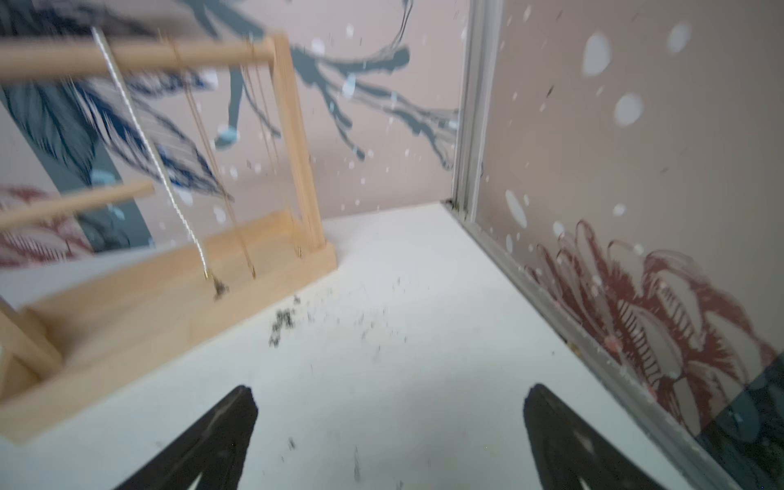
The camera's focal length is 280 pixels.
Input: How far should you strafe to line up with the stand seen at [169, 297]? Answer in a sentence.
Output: The side-to-side move that centers the gripper on the stand seen at [169, 297] is 28.4 centimeters to the left.
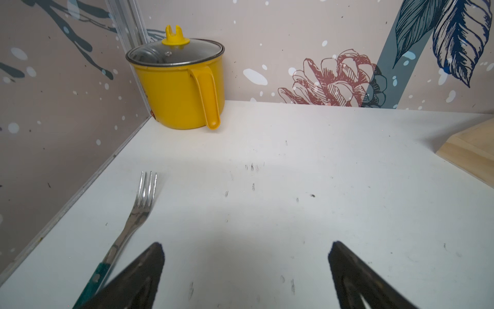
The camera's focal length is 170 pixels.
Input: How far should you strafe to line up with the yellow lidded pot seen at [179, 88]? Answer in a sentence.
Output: The side-to-side move that centers the gripper on the yellow lidded pot seen at [179, 88] is 10.8 centimeters to the left.
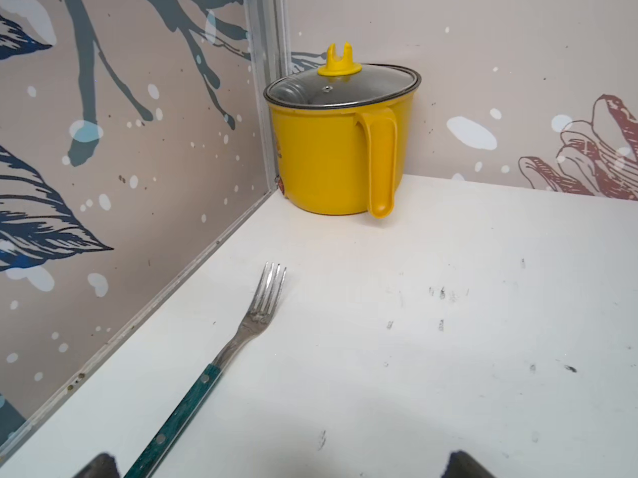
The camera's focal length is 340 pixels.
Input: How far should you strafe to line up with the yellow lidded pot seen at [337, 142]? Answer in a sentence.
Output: The side-to-side move that centers the gripper on the yellow lidded pot seen at [337, 142] is 5.8 centimeters to the right.
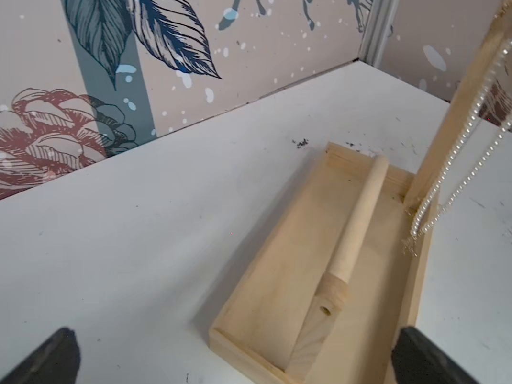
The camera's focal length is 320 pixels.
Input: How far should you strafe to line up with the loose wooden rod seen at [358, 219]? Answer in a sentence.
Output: The side-to-side move that centers the gripper on the loose wooden rod seen at [358, 219] is 8.4 centimeters to the right.
